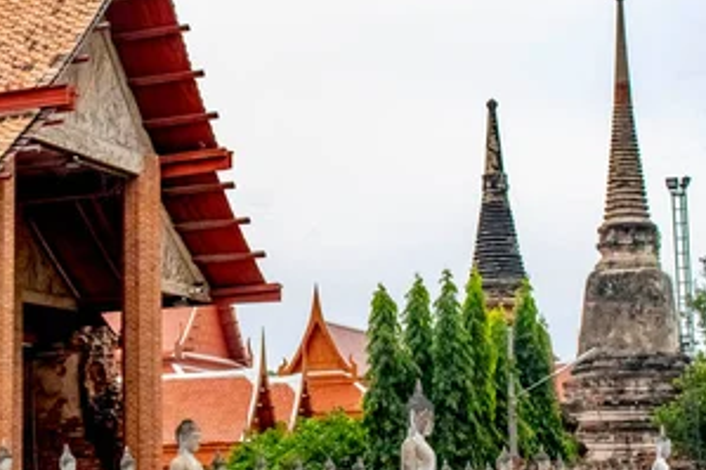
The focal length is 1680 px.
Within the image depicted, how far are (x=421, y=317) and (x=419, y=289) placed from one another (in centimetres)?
74

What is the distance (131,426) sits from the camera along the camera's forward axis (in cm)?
2303

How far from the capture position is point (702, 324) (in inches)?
2265

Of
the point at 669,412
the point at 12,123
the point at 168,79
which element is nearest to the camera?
the point at 12,123

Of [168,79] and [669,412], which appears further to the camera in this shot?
[669,412]

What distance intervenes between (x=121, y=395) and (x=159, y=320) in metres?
2.27

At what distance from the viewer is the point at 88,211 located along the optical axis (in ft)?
85.3

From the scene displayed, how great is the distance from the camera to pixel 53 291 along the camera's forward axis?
86.1ft

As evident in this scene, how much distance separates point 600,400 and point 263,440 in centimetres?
1847

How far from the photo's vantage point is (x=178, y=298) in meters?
25.9

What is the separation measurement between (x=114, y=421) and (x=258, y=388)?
1312cm

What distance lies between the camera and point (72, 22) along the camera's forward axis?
69.6 ft

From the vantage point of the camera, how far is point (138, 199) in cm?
2376

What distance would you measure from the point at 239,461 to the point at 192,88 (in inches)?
542

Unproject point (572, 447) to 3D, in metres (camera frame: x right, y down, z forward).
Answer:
(6.27, 6.08, 48.17)

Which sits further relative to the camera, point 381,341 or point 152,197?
point 381,341

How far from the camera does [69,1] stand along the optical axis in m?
21.6

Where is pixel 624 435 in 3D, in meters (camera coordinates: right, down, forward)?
(8.20, 6.08, 51.05)

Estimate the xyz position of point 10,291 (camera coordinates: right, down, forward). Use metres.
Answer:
(-4.27, 0.71, 20.75)

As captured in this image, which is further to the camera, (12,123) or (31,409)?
(31,409)

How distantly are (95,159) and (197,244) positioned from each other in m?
3.63

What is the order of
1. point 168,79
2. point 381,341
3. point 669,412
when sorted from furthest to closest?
point 669,412, point 381,341, point 168,79

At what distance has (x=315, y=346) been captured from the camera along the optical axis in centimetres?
4573
